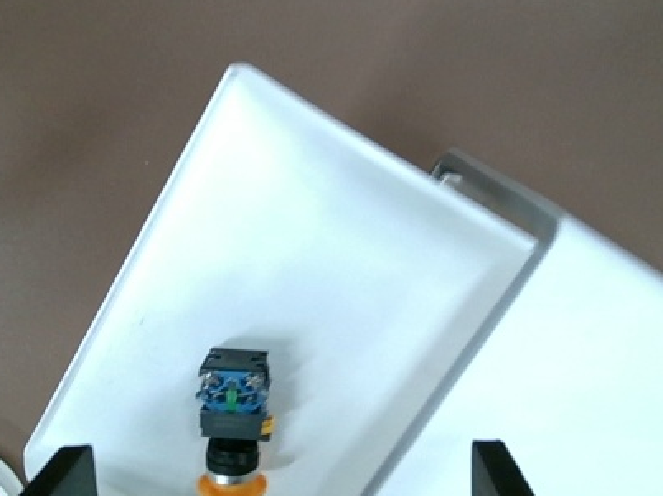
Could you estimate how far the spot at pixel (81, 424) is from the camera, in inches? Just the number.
14.9

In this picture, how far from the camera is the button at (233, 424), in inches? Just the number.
13.3

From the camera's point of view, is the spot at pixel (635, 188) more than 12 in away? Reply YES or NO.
YES

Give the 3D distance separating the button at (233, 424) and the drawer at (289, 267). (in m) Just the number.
0.087

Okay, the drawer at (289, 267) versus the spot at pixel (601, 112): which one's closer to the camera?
drawer at (289, 267)

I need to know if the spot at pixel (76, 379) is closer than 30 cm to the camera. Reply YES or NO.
NO

